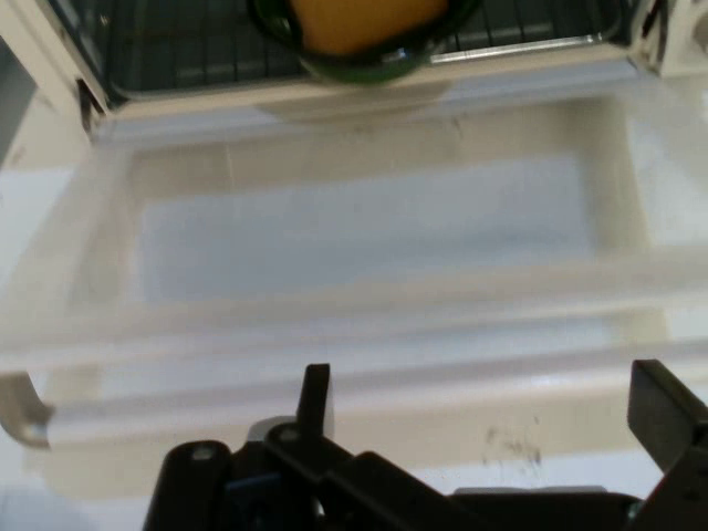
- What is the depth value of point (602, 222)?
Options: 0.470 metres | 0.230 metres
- 0.470 metres
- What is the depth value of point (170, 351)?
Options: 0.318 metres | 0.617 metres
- 0.318 metres
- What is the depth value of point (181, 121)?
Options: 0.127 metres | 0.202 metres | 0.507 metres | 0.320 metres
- 0.507 metres
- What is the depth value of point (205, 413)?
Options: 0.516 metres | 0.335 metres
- 0.335 metres
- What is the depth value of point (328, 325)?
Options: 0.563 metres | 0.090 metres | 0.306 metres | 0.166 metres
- 0.306 metres
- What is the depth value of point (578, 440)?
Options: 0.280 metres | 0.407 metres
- 0.407 metres
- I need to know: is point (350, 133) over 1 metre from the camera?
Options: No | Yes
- No
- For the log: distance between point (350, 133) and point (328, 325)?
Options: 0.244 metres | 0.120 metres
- 0.244 metres
